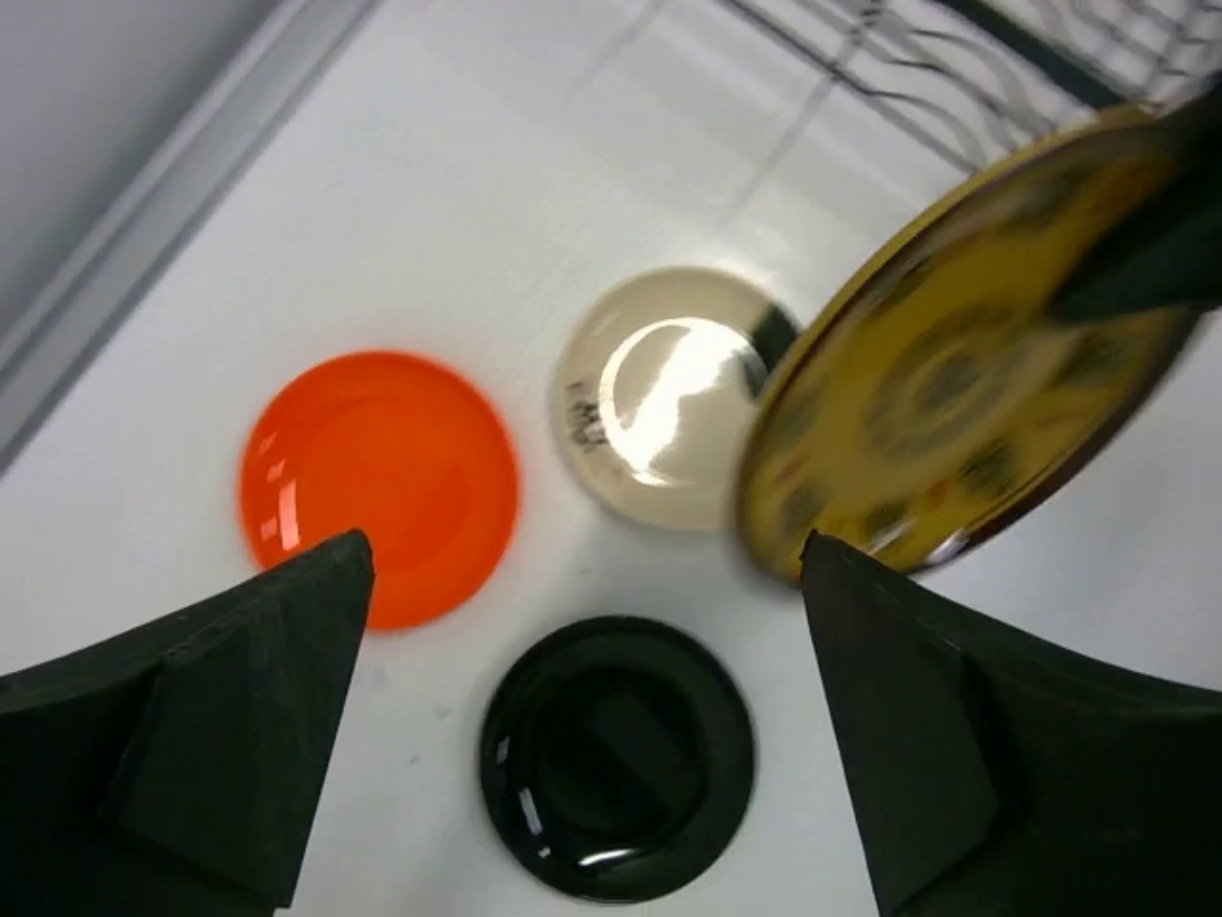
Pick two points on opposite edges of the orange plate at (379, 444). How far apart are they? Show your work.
Actual size ≈ 15.0 cm
Edge pixels: (263, 416), (502, 550)
Apparent size = √((502 − 263)² + (550 − 416)²) = 274 px
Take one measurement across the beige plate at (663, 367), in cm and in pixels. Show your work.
Actual size ≈ 15.0 cm
Edge pixels: (619, 511), (706, 270)
Apparent size = √((706 − 619)² + (511 − 270)²) = 256 px
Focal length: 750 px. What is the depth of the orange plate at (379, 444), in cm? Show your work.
Distance = focal length × actual size / apparent size = 750 × 15.0 / 274 = 41.1 cm
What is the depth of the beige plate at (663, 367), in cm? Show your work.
Distance = focal length × actual size / apparent size = 750 × 15.0 / 256 = 43.9 cm
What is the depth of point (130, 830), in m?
0.076
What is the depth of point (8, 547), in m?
0.399
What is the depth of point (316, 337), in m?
0.422
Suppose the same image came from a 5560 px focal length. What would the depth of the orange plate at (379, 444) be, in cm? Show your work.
Distance = focal length × actual size / apparent size = 5560 × 15.0 / 274 = 304.4 cm
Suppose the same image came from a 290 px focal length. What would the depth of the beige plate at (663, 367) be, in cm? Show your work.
Distance = focal length × actual size / apparent size = 290 × 15.0 / 256 = 17.0 cm
